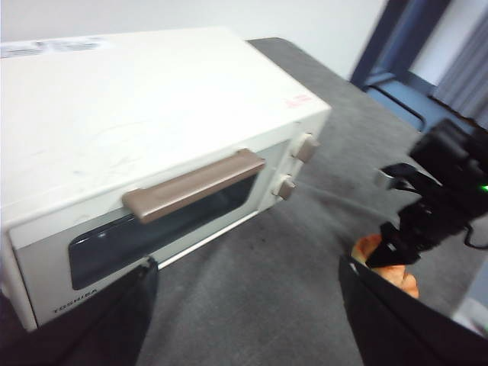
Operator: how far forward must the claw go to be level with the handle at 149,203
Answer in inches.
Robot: 5.4 in.
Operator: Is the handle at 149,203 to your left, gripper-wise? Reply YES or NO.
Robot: YES
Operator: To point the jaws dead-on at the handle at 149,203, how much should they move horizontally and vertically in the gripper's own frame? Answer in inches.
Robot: 3.0 in left / 1.4 in down.
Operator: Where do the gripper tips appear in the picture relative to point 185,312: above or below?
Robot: Above.
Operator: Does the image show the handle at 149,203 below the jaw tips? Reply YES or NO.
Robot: NO.
